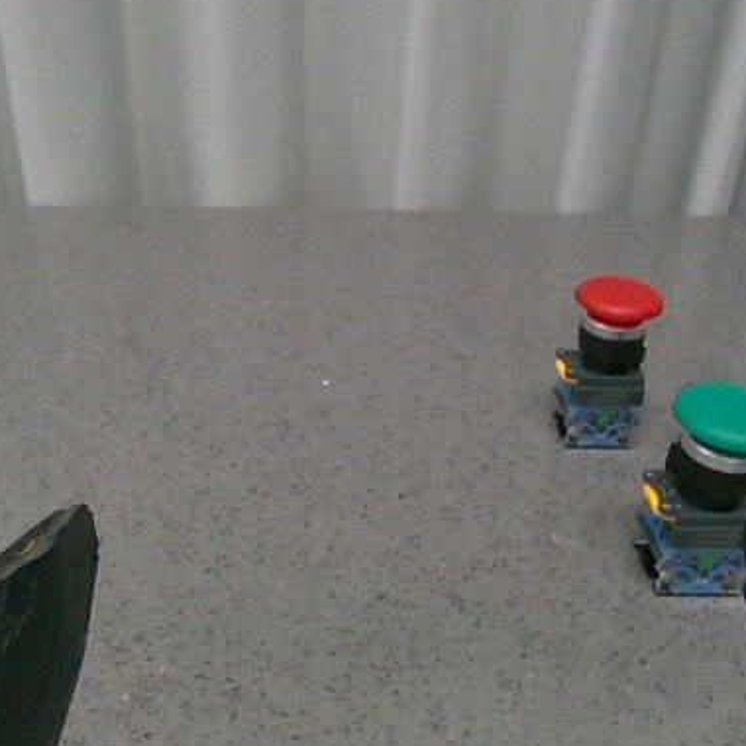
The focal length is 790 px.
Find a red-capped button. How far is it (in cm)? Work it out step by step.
Position in the image: (617, 299)
Opposite edges: (578, 302), (662, 302)
Span in the image = 662 − 578 = 84 px
True span ≈ 3.6 cm
Distance from the camera = focal length × true span / span in the image = 790 × 3.6 / 84 = 33.9 cm
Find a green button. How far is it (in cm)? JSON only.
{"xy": [731, 417], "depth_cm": 26.2}
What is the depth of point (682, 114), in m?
0.656
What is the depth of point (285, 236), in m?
0.629
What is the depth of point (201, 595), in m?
0.289
